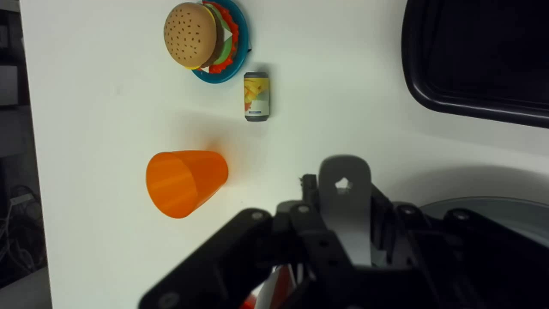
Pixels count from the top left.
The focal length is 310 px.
Is it the case that the handle at (345, 206) is closer to the camera than the surface at (64, 56)? Write 1 for yes and 0 for no.
1

